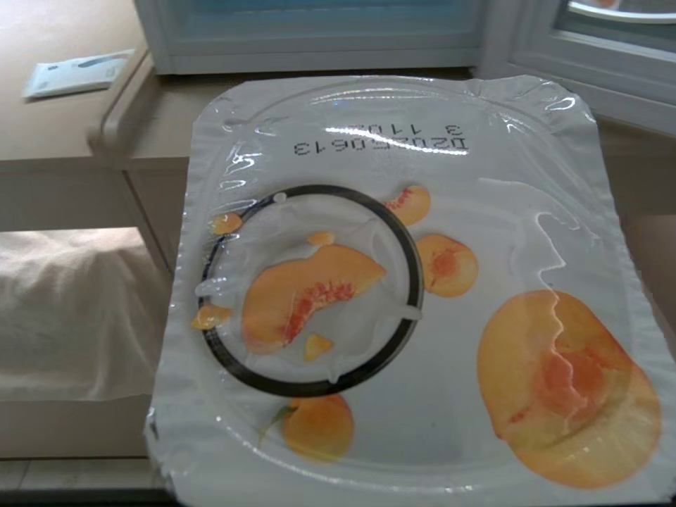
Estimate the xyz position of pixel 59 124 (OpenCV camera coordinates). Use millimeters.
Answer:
(-293, -136, 476)

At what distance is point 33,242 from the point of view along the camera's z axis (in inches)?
30.46

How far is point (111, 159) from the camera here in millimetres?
437

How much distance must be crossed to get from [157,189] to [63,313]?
17.58 inches

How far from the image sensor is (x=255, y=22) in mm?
507

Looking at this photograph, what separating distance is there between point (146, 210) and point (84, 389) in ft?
1.590

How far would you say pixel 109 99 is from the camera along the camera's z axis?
0.456m

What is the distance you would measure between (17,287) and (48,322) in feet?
0.248

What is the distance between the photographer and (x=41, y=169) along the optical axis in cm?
44.5

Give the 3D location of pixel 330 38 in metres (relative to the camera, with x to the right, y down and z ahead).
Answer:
(-0.008, -0.226, 0.484)

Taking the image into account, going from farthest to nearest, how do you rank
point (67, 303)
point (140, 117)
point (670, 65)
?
1. point (67, 303)
2. point (140, 117)
3. point (670, 65)

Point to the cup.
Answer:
[410, 296]

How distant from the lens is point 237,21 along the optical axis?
20.14 inches

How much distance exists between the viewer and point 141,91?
475mm

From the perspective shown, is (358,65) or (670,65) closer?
(670,65)

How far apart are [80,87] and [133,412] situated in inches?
24.26

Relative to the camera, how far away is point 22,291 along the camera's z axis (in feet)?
2.486
